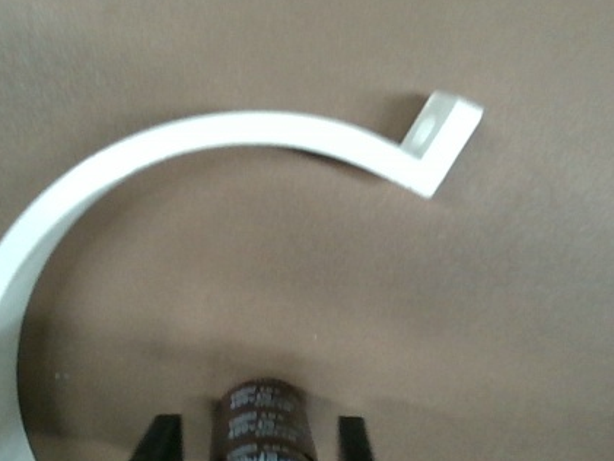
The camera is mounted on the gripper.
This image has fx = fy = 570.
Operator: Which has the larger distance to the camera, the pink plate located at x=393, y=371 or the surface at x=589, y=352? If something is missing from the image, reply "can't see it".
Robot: can't see it
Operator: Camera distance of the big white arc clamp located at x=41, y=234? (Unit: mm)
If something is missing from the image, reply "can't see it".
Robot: 132
